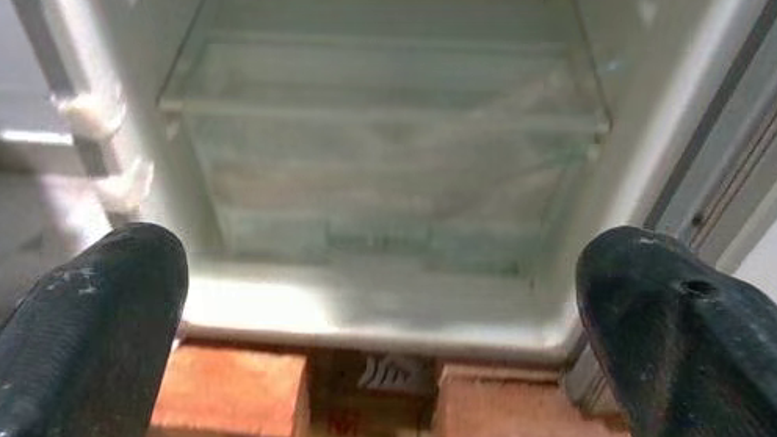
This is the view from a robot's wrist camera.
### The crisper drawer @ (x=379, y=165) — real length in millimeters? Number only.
338

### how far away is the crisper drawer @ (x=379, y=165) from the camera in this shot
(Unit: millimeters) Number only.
582

